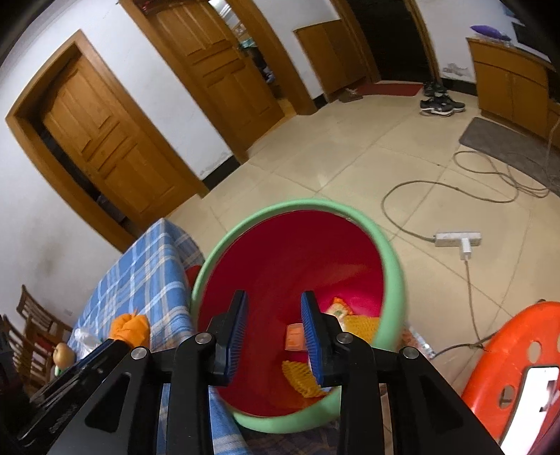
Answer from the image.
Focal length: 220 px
(1) Could you estimate how much farther the spot at pixel 139,230 is from the camera than the spot at pixel 316,335?
Solution: 195 centimeters
(2) The spot at pixel 258,122: less than 100 centimeters from camera?
Solution: no
(3) What depth does the camera see the spot at pixel 207,219 at?
Solution: 152 centimeters
(4) Of the spot at pixel 209,306 and the spot at pixel 165,172, which one is farther from the camera?
Solution: the spot at pixel 165,172
(5) Estimate the camera's range to the spot at pixel 146,149.
Solution: 157 centimeters
(6) Determine the distance from the spot at pixel 258,122 to the spot at pixel 165,172.
Solution: 106 centimeters
